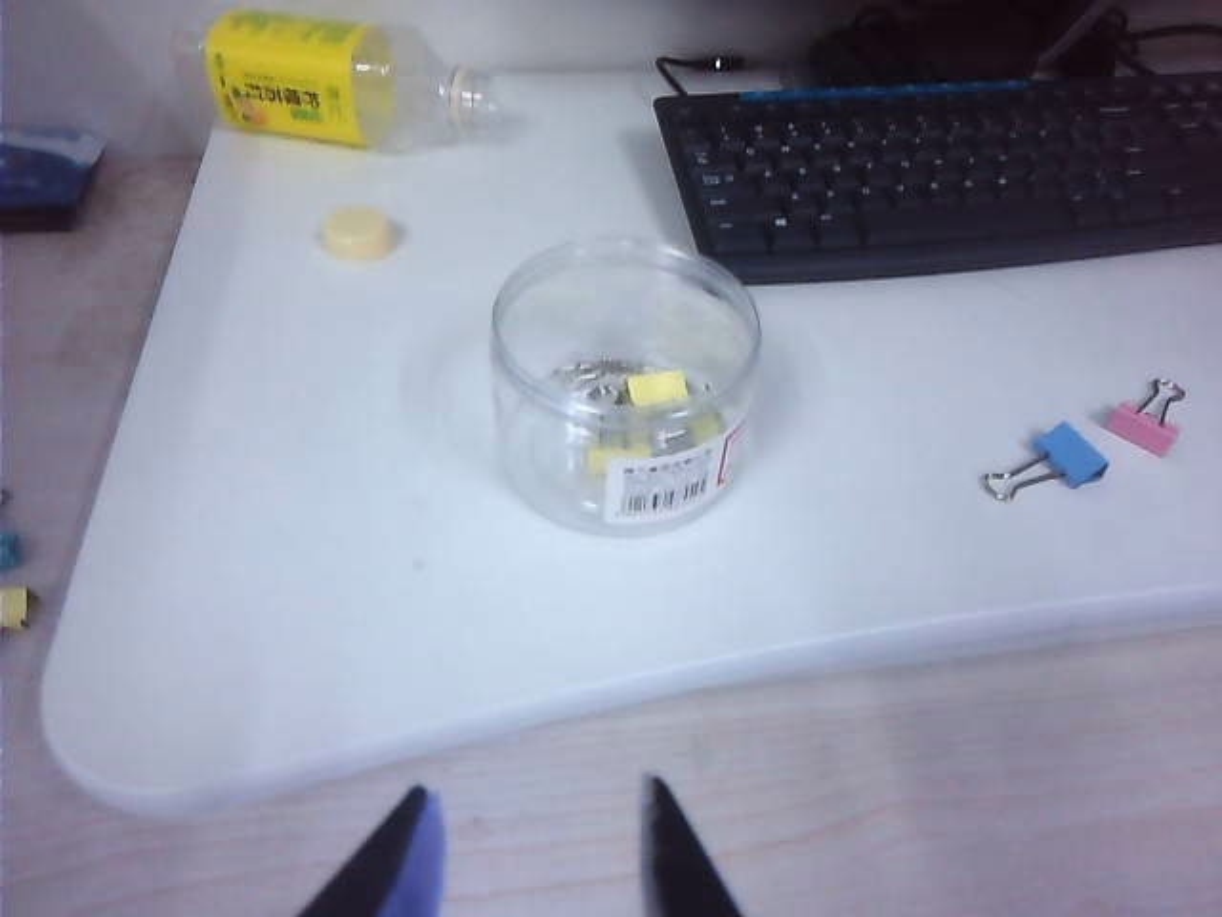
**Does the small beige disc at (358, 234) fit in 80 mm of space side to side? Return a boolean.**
True

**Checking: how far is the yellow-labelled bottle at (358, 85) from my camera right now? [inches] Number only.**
18.1

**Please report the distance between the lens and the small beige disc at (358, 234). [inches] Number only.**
16.8

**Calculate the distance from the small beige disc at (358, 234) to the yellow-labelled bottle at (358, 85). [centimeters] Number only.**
9.4

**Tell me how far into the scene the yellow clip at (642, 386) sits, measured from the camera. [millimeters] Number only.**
363

